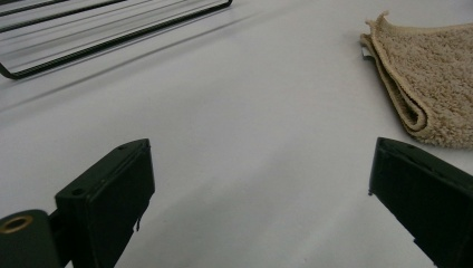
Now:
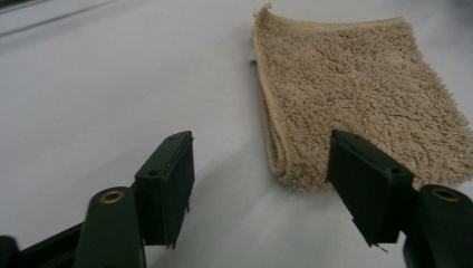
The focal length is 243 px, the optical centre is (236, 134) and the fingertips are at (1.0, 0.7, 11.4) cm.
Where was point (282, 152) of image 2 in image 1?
[420, 111]
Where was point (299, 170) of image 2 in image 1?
[439, 122]
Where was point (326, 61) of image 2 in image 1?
[430, 55]
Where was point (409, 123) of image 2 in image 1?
out of view
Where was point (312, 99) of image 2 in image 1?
[431, 79]
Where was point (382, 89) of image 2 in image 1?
out of view
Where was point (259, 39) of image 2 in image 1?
[376, 38]
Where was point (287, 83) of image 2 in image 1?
[404, 69]
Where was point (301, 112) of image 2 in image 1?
[426, 86]
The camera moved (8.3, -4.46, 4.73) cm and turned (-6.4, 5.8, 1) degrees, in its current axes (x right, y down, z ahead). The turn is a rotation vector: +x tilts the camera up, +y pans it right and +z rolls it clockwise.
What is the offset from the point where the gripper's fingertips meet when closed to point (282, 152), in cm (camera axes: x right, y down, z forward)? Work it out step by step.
In image 1: (420, 111)
Lens distortion: small
With the camera's turn undone = (420, 111) rotated by (6.4, -5.8, -1) degrees = (386, 83)
Shift in x = 386 − 282 = 104 px
Pixels from centre = 386 − 236 = 150 px
Depth = (focal length × move right − pixels from centre × move ahead) / shift = (243 × 8.3 − 150 × 4.73) / 104 = (2016.9 − 709.5) / 104 = 1307.4 / 104 = 12.6 cm
Right of the camera = (x − centre x) × depth / focal length = (282 − 236) × 12.6 / 243 = 2.4 cm
Down from the camera = (y − centre y) × depth / focal length = (152 − 134) × 12.6 / 243 = 0.9 cm
Offset = (right, down, depth) − fingertips = (2.4, 0.9, 12.6) − (1.0, 0.7, 11.4) = (1.4, 0.2, 1.2) cm
Between the fingers? maybe
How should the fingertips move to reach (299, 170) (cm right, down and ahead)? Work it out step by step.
In image 1: (439, 122)
Lens distortion: small
With the camera's turn undone = (439, 122) rotated by (6.4, -5.8, -1) degrees = (402, 93)
Shift in x = 402 − 299 = 103 px
Pixels from centre = 402 − 236 = 166 px
Depth = (focal length × move right − pixels from centre × move ahead) / shift = (243 × 8.3 − 166 × 4.73) / 103 = (2016.9 − 785.18) / 103 = 1231.72 / 103 = 12.0 cm
Right of the camera = (x − centre x) × depth / focal length = (299 − 236) × 12.0 / 243 = 3.1 cm
Down from the camera = (y − centre y) × depth / focal length = (170 − 134) × 12.0 / 243 = 1.8 cm
Offset = (right, down, depth) − fingertips = (3.1, 1.8, 12.0) − (1.0, 0.7, 11.4) = (2.1, 1.1, 0.6) cm
Between the fingers? maybe
